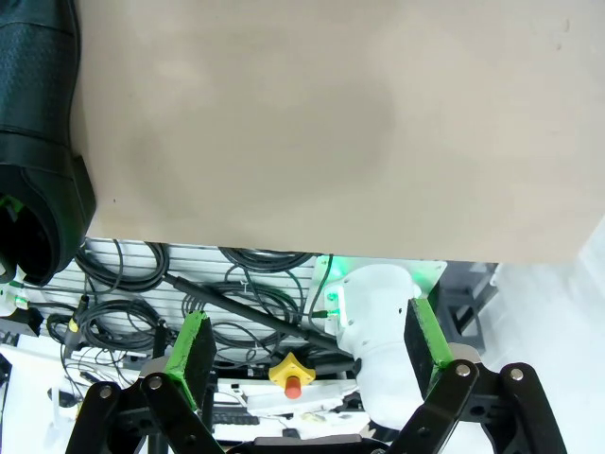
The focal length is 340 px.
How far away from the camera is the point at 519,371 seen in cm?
8.4

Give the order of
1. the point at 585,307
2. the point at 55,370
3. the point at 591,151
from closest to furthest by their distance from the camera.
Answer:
the point at 591,151, the point at 55,370, the point at 585,307

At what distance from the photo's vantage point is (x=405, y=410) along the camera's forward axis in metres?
0.40

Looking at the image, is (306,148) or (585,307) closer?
(306,148)

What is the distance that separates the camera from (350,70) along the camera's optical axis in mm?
225

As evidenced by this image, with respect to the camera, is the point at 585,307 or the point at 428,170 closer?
the point at 428,170

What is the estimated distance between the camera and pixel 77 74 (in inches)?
8.04

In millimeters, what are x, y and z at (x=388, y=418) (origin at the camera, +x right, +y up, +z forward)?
(119, -251, 414)

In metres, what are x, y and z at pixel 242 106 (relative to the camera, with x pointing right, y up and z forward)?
(-0.045, 0.096, 0.241)

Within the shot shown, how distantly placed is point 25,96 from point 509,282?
196.8 centimetres

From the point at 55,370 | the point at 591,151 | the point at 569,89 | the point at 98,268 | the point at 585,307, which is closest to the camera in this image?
the point at 569,89

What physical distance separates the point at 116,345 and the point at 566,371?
5.590ft

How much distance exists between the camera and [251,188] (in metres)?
0.29

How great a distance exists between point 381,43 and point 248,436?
1.20m

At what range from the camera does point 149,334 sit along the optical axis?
69.9cm

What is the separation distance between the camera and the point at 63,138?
0.701 feet

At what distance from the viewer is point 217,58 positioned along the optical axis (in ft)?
0.70

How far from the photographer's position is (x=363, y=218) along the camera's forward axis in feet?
1.06

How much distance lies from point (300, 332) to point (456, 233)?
0.42m

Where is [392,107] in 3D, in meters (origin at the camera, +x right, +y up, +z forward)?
(0.070, 0.099, 0.246)

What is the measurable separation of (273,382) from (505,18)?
0.82 metres

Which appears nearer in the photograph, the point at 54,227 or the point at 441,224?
the point at 54,227

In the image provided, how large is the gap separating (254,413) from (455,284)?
1.52m
